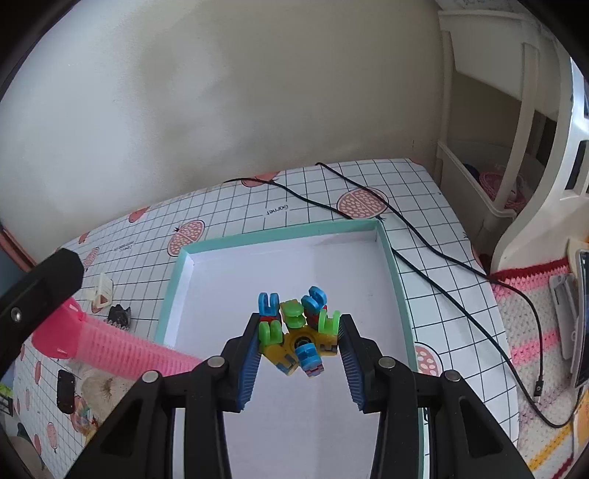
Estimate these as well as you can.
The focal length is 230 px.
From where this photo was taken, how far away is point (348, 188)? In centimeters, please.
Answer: Approximately 30.0 centimeters.
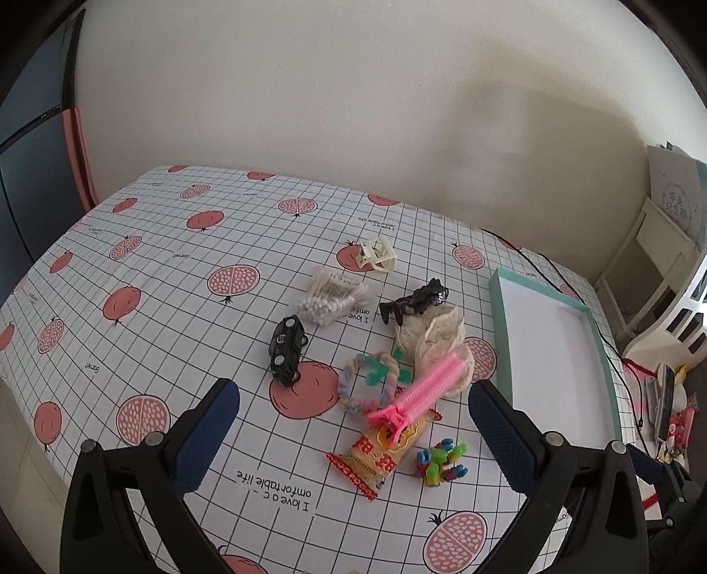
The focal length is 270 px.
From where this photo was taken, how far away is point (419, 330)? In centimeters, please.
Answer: Approximately 28.2 centimeters.
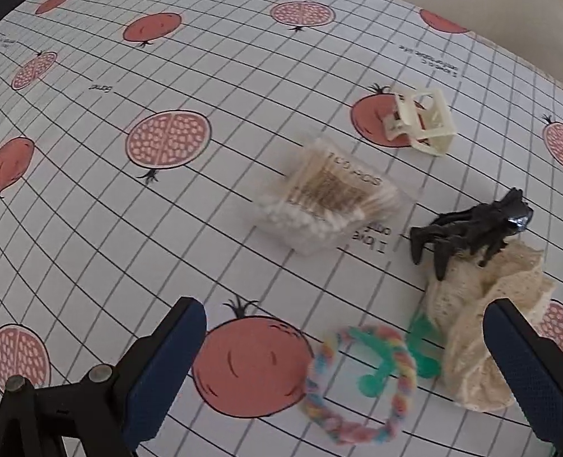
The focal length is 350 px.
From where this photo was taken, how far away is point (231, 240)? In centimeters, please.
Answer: Approximately 22.1 centimeters.
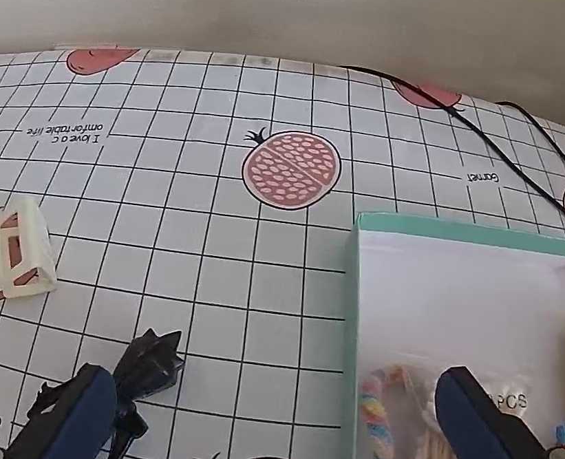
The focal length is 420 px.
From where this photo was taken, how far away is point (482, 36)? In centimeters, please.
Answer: Approximately 36.7 centimeters.
